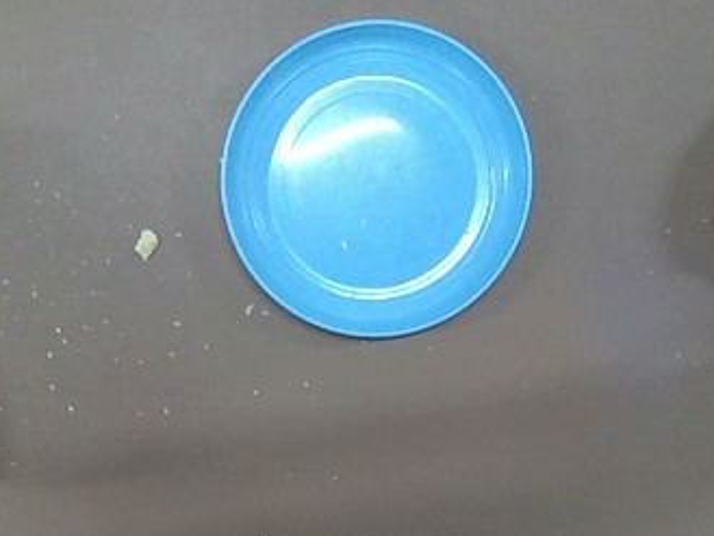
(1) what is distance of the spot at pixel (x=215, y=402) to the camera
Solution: The depth is 22.1 inches.
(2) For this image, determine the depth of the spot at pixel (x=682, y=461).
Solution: The depth is 23.5 inches.
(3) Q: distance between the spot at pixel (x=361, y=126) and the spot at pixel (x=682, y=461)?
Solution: Best guess: 12.6 inches.
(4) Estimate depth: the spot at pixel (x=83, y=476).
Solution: 21.8 inches or so.
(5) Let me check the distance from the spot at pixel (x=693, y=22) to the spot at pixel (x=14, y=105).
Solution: It comes to 17.5 inches.
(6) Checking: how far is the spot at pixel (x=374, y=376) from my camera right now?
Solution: Roughly 22.5 inches from the viewpoint.
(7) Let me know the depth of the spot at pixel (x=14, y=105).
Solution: Around 21.3 inches.
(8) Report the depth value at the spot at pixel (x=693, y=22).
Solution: Roughly 23.0 inches from the viewpoint.
